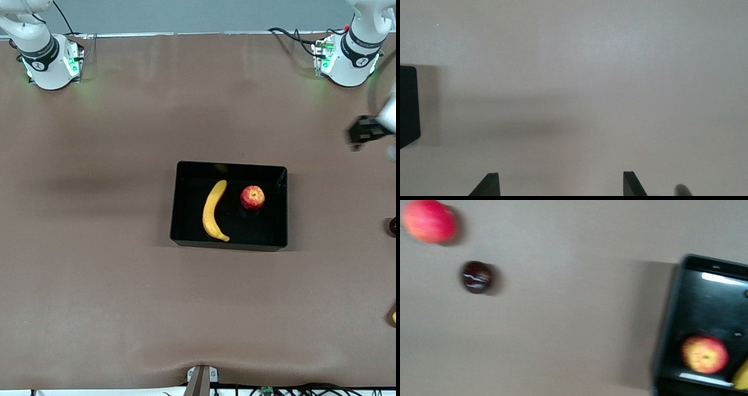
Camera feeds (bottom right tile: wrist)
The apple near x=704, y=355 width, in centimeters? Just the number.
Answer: 8.1
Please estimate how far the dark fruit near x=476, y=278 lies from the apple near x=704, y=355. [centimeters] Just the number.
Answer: 43.0
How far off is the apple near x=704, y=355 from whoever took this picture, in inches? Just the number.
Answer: 19.3
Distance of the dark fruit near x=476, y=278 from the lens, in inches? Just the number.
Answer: 20.1
